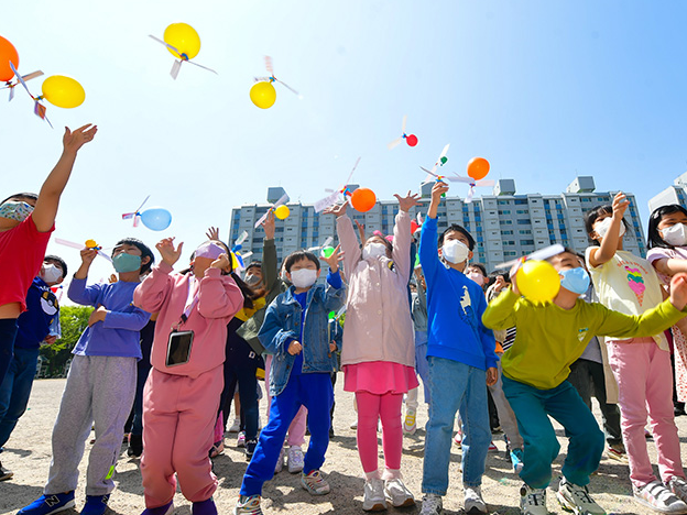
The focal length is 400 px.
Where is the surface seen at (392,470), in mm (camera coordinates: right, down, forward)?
(361, 1567, 2967)

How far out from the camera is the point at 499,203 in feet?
251

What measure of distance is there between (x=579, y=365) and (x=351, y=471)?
2.95m

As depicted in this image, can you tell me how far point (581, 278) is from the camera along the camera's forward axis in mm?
2779

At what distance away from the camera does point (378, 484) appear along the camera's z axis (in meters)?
2.85

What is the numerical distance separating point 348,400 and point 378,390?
8203 millimetres

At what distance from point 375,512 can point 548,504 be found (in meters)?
1.30

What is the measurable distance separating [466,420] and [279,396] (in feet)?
4.63

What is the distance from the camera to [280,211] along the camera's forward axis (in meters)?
4.91

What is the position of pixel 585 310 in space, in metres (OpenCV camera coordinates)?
(1.73, 0.38, 2.88)

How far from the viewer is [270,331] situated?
3472 millimetres

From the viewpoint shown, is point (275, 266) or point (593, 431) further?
point (275, 266)

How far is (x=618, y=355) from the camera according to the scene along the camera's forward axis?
3054mm

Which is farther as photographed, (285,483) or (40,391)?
(40,391)

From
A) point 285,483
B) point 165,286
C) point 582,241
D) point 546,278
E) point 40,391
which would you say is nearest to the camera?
point 546,278

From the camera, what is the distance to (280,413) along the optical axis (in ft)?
9.96

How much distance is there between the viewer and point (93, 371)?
318 cm

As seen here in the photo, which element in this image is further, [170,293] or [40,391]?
[40,391]

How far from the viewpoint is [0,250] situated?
8.92ft

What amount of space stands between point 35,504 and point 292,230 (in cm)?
7481

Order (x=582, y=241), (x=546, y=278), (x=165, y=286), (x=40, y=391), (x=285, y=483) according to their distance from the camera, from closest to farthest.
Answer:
(x=546, y=278) < (x=165, y=286) < (x=285, y=483) < (x=40, y=391) < (x=582, y=241)

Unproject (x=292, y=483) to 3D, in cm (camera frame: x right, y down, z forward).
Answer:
(-46, 205, 365)

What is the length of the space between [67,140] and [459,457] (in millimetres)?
4709
